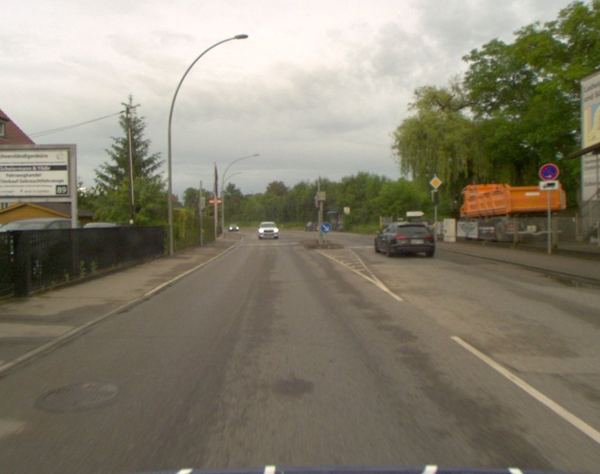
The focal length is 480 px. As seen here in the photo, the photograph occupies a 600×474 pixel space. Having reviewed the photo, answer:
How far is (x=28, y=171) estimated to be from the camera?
41.5ft

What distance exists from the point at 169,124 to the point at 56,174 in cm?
909

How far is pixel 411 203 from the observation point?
58716 millimetres

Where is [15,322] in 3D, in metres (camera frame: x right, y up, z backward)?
(-4.92, -1.47, -7.93)

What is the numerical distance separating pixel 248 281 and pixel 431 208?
49.0m

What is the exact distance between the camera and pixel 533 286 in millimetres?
12245

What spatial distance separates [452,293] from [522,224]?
15.1m

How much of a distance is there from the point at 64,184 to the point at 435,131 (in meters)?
26.9

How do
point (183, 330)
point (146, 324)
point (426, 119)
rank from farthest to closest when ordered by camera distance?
point (426, 119)
point (146, 324)
point (183, 330)

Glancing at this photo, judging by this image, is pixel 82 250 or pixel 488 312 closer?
pixel 488 312

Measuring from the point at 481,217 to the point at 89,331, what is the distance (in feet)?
81.0

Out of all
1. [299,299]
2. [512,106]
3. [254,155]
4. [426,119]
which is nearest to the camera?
[299,299]

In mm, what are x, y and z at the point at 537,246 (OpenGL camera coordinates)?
(10673, -436, -22360)

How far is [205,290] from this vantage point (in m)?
11.8

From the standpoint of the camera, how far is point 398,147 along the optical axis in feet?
124

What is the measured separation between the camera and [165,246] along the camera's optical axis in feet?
68.2

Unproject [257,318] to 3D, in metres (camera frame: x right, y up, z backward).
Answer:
(-0.78, -1.41, -8.28)

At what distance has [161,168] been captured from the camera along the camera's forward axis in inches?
1178

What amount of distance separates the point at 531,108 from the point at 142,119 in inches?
1060

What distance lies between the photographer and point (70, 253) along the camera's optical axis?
36.8 ft

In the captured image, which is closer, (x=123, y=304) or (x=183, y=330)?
(x=183, y=330)

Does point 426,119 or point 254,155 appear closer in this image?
point 426,119

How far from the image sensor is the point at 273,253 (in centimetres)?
2402
